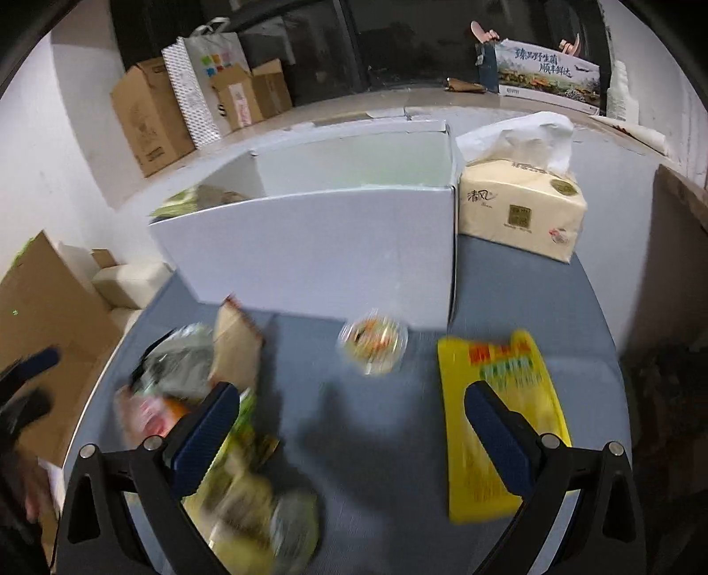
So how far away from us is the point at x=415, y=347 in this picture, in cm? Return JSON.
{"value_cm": 20.3}
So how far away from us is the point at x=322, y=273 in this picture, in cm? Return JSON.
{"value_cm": 19.8}
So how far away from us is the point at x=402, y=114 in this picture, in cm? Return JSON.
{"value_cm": 31.4}
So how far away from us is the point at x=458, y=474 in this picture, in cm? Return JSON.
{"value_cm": 12.6}
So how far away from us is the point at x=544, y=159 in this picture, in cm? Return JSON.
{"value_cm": 19.0}
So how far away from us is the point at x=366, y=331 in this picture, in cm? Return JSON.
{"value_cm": 18.7}
